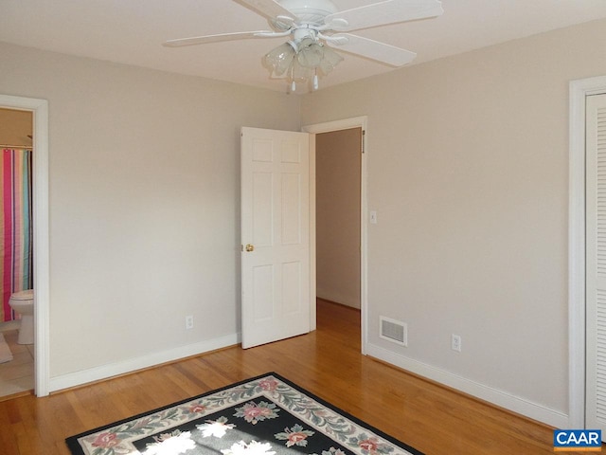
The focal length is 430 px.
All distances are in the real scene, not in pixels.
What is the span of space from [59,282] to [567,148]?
11.7 feet

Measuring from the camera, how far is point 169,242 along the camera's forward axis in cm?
372

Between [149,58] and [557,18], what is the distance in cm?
276

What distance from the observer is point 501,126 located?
2895mm

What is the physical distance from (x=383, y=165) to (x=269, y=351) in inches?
78.8

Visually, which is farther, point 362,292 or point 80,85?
point 362,292

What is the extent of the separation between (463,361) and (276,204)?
216 centimetres

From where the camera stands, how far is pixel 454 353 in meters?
3.24

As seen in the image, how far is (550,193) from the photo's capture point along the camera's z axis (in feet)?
8.79

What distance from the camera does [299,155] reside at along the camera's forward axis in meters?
4.36

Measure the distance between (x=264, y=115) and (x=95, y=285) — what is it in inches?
87.5

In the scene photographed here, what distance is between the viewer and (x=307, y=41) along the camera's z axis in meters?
1.68

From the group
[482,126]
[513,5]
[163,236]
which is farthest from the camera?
[163,236]

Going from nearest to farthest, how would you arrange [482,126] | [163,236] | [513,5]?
[513,5]
[482,126]
[163,236]

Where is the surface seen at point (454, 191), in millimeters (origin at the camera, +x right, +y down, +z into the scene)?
(1125, -264, 3188)

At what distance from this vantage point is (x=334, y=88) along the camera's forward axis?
412cm

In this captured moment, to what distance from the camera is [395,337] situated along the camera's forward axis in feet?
12.0

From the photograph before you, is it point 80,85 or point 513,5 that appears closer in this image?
point 513,5

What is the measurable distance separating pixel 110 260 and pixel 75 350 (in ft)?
2.37

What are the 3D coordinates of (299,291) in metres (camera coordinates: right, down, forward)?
(-0.03, 0.66, 4.44)

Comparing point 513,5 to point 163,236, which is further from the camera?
point 163,236

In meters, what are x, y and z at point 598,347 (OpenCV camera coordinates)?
(1.75, 0.71, 2.54)

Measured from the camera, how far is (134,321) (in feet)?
11.7
